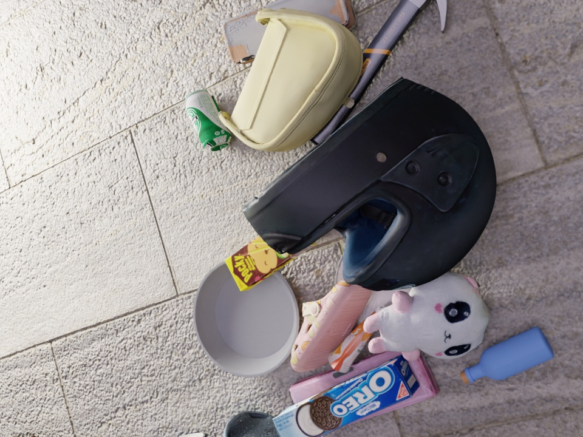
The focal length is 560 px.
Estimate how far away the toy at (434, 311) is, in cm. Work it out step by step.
Edge pixels: (367, 348), (486, 306)
Actual size across the line of sight ≈ 17.8 cm
Size in the image = √((486 − 367)² + (348 − 306)²) = 126 px
Depth = focal length × actual size ÷ size in the image = 560 × 17.8 ÷ 126 = 79.1 cm
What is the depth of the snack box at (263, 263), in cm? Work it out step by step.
Edge pixels: (239, 290), (293, 254)
Actual size across the line of sight ≈ 10.4 cm
Size in the image = √((293 − 239)² + (290 − 254)²) = 65 px
Depth = focal length × actual size ÷ size in the image = 560 × 10.4 ÷ 65 = 89.6 cm
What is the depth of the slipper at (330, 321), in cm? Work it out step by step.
Edge pixels: (344, 282), (299, 372)
Actual size across the line of sight ≈ 15.7 cm
Size in the image = √((344 − 299)² + (372 − 282)²) = 101 px
Depth = focal length × actual size ÷ size in the image = 560 × 15.7 ÷ 101 = 87.0 cm
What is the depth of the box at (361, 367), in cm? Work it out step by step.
Edge pixels: (293, 402), (425, 360)
Actual size across the line of sight ≈ 22.0 cm
Size in the image = √((425 − 293)² + (402 − 360)²) = 139 px
Depth = focal length × actual size ÷ size in the image = 560 × 22.0 ÷ 139 = 88.6 cm
